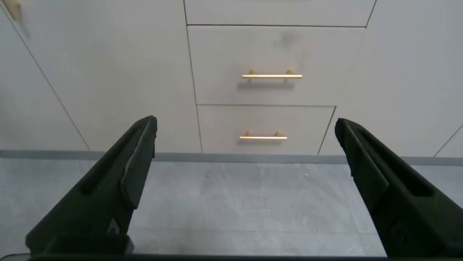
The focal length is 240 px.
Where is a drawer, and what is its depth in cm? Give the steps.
Position in the image: (301, 122)
Opposite edges: (199, 129), (325, 130)
Size in the image = √((325 − 199)² + (130 − 129)²) = 126 px
Actual size ≈ 44.0 cm
Distance = focal length × actual size ÷ size in the image = 240 × 44.0 ÷ 126 = 83.8 cm
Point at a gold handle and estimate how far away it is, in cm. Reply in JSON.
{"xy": [290, 75], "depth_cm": 65.2}
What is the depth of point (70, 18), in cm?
54.1
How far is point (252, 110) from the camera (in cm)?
75.6
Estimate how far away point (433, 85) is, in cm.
70.2
